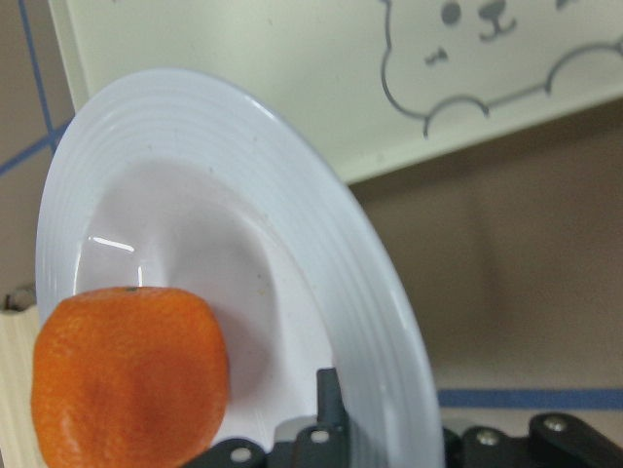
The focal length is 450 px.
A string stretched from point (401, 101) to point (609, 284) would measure 12 centimeters.
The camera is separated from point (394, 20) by 22 centimeters.
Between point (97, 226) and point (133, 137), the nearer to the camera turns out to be point (133, 137).
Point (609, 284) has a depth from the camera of 19 centimeters.
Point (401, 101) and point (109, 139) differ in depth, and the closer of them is point (109, 139).
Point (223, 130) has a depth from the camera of 14 centimeters.
